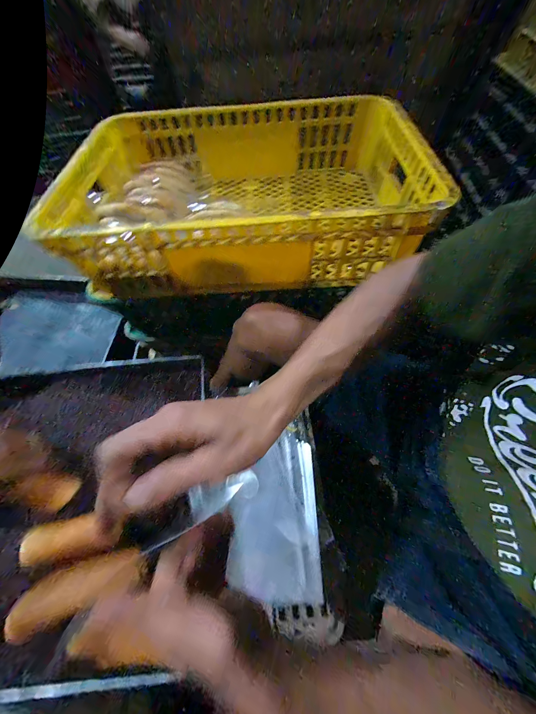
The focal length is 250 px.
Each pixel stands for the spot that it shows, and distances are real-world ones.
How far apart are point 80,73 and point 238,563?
116.2 centimetres

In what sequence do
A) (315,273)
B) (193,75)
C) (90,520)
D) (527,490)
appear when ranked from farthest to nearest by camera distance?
(193,75), (315,273), (90,520), (527,490)

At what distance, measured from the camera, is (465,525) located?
0.287 metres

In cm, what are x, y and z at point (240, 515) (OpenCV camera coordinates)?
(-4.4, 25.3, 39.2)

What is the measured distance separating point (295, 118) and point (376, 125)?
179mm

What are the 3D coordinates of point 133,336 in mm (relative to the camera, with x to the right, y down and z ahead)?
(-318, -48, 582)

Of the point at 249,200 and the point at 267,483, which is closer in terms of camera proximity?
the point at 267,483

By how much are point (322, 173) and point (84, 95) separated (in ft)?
2.286

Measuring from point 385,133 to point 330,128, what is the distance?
0.408 feet

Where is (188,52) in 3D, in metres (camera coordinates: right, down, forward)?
(-0.177, -0.679, 0.548)

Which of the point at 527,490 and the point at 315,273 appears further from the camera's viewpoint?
the point at 315,273

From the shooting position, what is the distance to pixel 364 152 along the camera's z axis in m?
0.609

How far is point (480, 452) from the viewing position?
0.965ft

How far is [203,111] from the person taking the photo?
1.870 ft

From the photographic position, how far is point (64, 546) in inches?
12.47

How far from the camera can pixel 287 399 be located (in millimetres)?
210

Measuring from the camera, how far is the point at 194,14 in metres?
0.470

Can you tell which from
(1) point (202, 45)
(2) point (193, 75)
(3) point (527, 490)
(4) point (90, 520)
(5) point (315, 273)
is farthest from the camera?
(2) point (193, 75)

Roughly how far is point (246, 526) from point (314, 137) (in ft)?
2.666

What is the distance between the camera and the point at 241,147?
0.631m

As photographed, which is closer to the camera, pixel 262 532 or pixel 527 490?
pixel 527 490

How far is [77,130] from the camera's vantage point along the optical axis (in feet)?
2.500

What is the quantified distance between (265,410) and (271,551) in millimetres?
305
